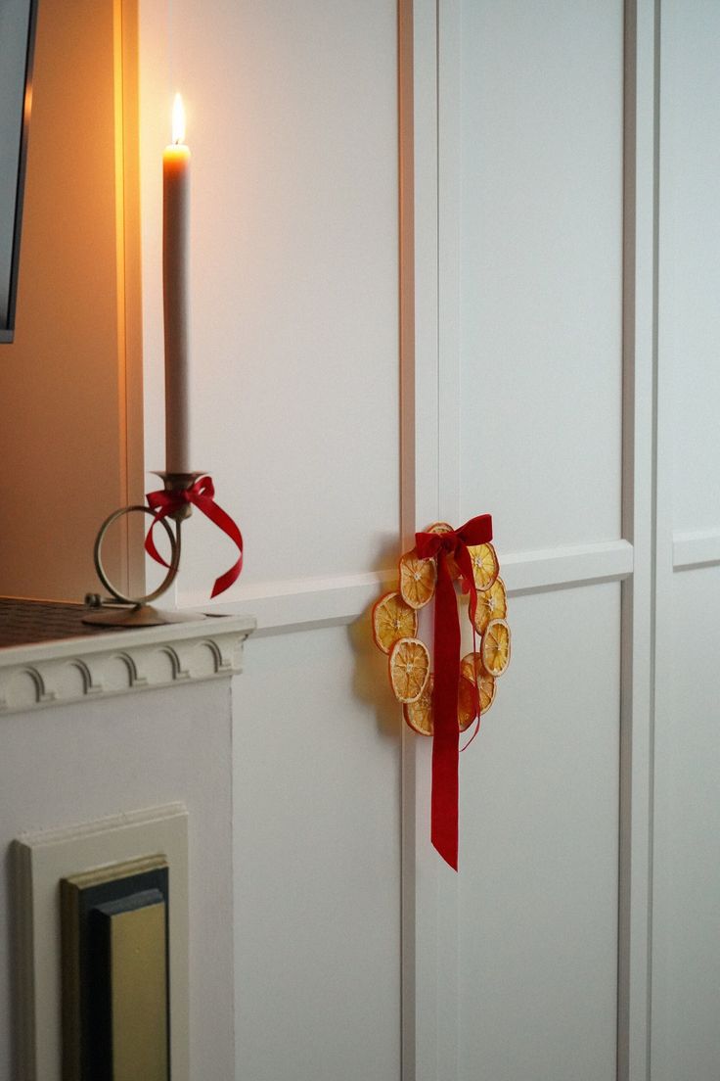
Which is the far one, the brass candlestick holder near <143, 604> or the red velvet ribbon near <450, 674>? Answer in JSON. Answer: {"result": "red velvet ribbon"}
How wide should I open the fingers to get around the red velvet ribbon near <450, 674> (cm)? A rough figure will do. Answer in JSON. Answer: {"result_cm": 2}
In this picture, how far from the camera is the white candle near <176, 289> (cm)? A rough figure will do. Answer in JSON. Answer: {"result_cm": 127}
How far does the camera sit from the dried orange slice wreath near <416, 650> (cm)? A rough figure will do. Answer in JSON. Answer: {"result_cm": 166}
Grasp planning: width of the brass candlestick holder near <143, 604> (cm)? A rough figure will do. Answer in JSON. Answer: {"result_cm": 9}
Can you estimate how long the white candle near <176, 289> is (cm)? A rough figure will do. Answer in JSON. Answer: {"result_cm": 26}
